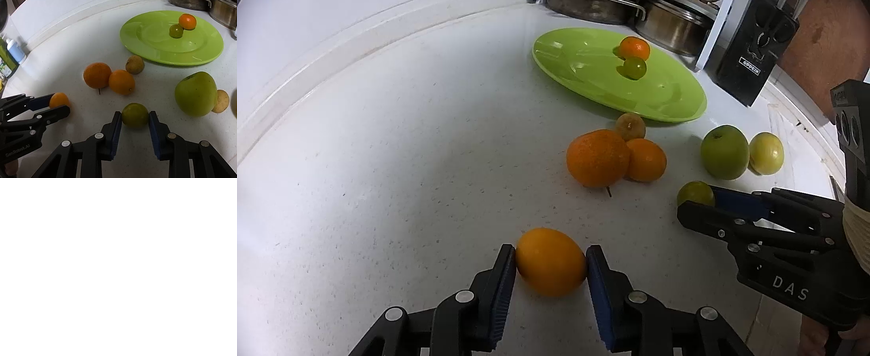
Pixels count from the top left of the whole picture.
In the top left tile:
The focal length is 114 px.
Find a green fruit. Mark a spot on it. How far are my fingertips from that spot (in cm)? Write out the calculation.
Where the fingertips would meet: pixel (135, 114), depth ≈ 12.9 cm
Green fruit: pixel (135, 115), depth ≈ 10.9 cm
Ahead = object depth − fingertip depth = 10.9 − 12.9 = -2.0 cm
Right of the fingertips ≈ -0.1 cm
Down from the fingertips ≈ -0.5 cm
Straight-line distance = √(ahead² + right² + down²) = √((-2.0)² + (-0.1)² + (-0.5)²) = 2.1 cm
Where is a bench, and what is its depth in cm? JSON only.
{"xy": [77, 45], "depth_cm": 26.2}
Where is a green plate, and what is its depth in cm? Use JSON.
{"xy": [132, 40], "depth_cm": 20.4}
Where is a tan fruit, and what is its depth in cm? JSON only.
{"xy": [221, 101], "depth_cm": 10.3}
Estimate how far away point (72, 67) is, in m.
0.211
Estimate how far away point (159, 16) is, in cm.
26.2
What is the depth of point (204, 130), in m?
0.108
